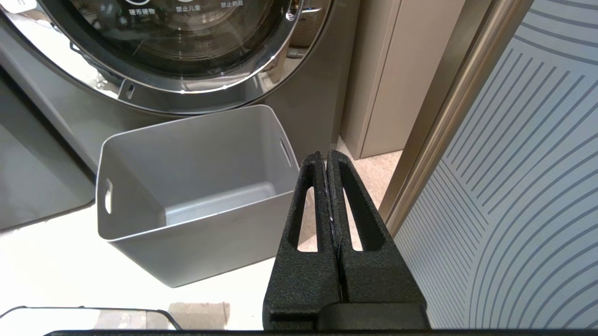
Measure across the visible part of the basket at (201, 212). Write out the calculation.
Physical span ~ 36.6 cm
Edge pixels: (179, 120), (216, 275)
Span in pixels = sqrt((216 - 179)**2 + (275 - 120)**2) = 159 px
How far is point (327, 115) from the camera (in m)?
0.794
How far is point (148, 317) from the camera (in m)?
0.664
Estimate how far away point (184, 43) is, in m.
0.544
